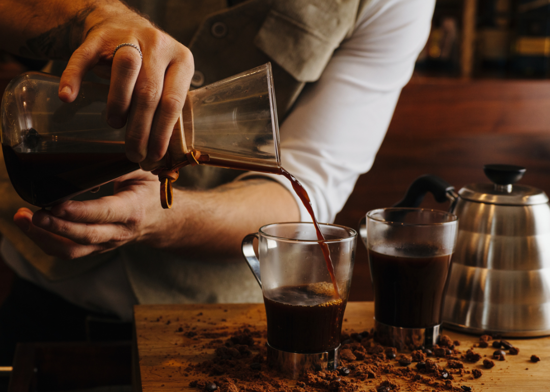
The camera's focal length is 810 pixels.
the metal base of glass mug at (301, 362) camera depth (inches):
25.4
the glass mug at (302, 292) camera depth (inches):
25.6
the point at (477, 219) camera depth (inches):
29.5
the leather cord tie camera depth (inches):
24.1
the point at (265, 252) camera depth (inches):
25.8
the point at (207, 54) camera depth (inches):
35.2
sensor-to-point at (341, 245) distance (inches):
25.2
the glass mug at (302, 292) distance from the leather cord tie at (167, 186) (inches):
5.4
